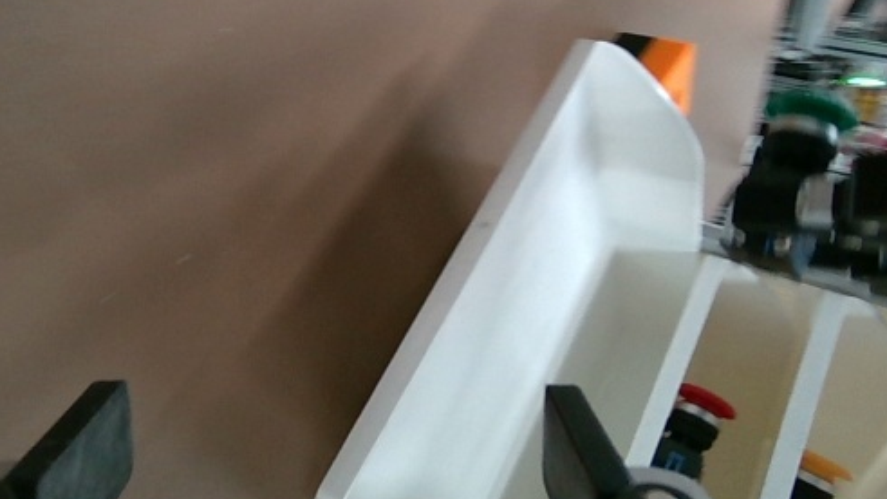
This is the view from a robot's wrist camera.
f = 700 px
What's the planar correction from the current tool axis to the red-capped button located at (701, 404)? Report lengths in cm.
It's 21.1 cm to the right and 11.6 cm down in the gripper's frame.
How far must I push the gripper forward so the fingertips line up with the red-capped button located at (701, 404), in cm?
Looks like 26.4 cm.
